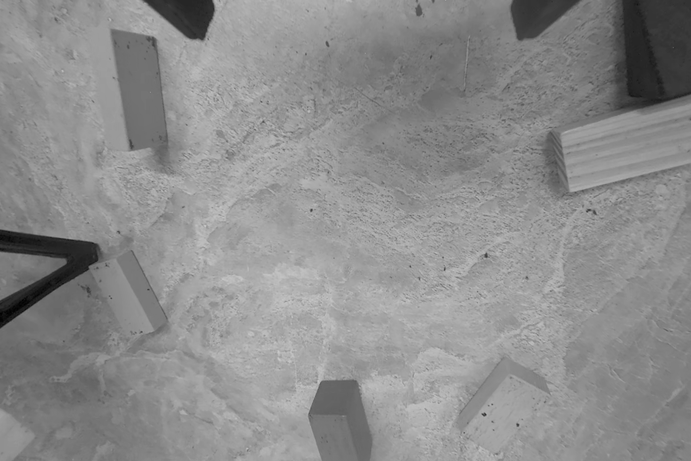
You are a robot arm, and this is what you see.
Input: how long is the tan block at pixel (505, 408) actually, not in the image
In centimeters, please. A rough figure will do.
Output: 6 cm.
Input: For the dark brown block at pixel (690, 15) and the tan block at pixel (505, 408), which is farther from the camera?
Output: The tan block.
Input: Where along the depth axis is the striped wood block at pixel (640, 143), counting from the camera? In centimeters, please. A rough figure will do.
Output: 15 cm.
